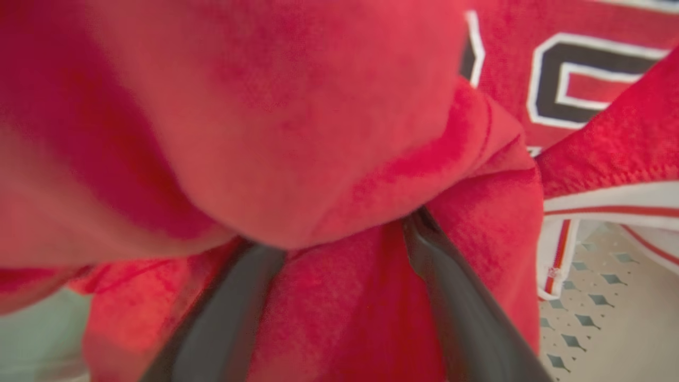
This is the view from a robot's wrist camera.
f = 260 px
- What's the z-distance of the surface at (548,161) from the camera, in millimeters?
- Approximately 92 mm.
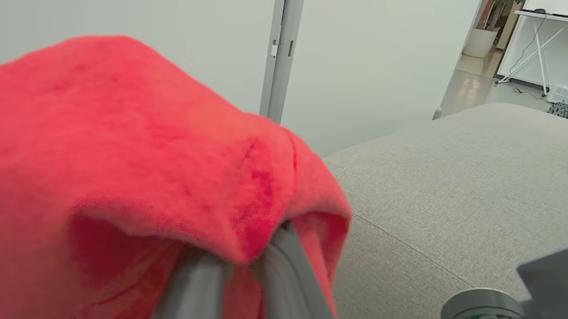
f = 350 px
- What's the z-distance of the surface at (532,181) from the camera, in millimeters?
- Approximately 605 mm.
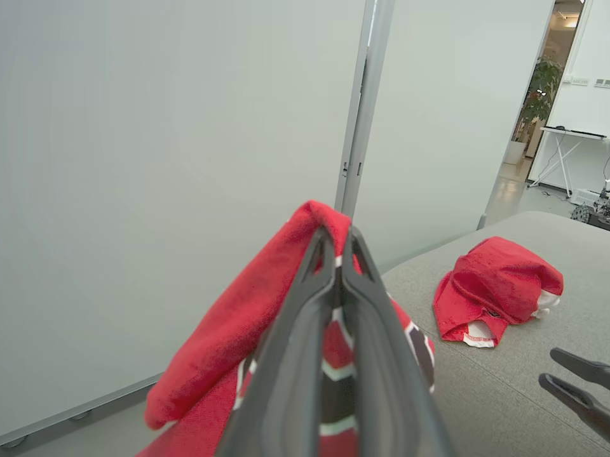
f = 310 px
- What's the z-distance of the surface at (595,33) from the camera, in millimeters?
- Approximately 2777 mm.
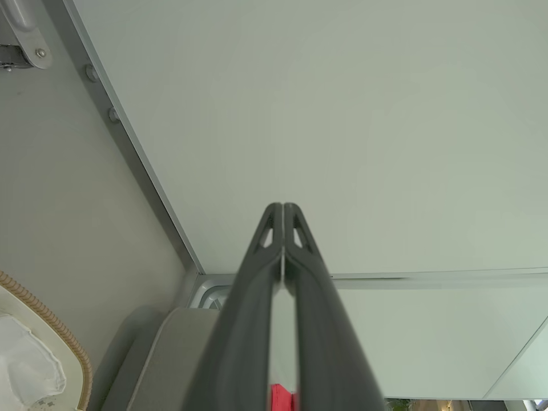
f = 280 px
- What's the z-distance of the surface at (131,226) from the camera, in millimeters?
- Approximately 709 mm.
